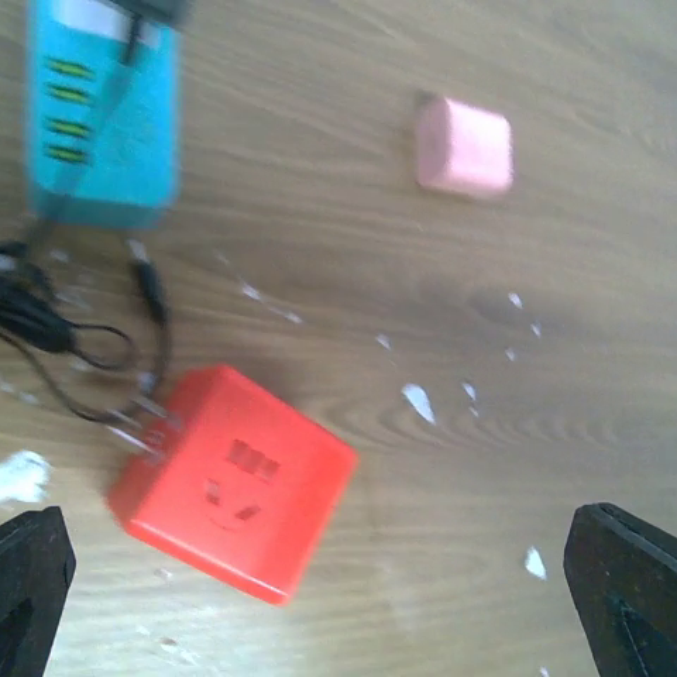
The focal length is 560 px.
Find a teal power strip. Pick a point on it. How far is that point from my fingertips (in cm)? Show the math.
Where the fingertips would meet: at (318, 542), depth ~ 9.5 cm
Teal power strip: at (100, 116), depth ~ 19.4 cm
Ahead = object depth - fingertip depth = 19.4 - 9.5 = 9.9 cm
Right of the fingertips ~ -7.6 cm
Down from the fingertips ~ -11.5 cm
Total distance = sqrt(ahead**2 + right**2 + down**2) = sqrt(9.9**2 + (-7.6)**2 + (-11.5)**2) = 17.0 cm
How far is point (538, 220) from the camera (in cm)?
33.5
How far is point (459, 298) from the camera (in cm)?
30.1
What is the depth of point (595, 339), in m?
0.350
